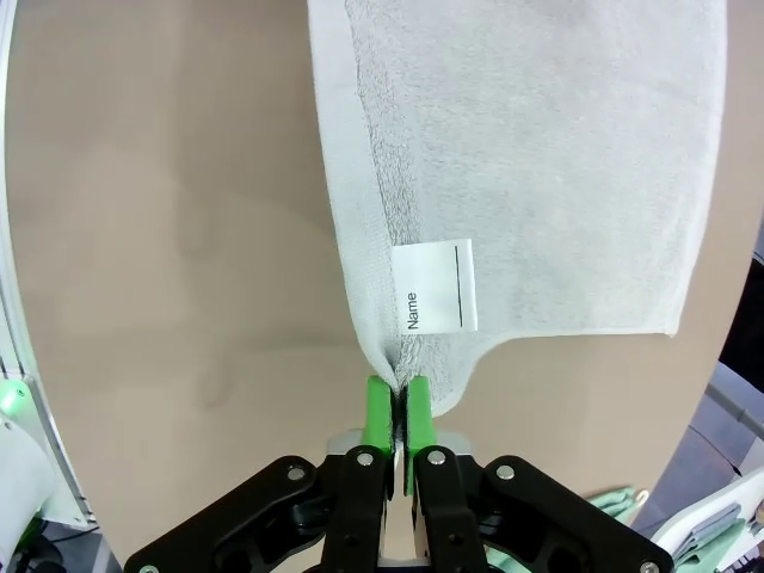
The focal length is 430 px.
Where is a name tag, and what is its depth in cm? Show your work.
Pixel: (433, 284)
Endpoints: (395, 292), (475, 284)
Apparent size = √((475 - 395)² + (292 - 284)²) = 80 px
Actual size ≈ 2.5 cm
Depth = focal length × actual size / apparent size = 430 × 2.5 / 80 = 13.4 cm
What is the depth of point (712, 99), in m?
0.240
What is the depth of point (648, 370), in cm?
32.7
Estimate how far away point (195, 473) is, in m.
0.271
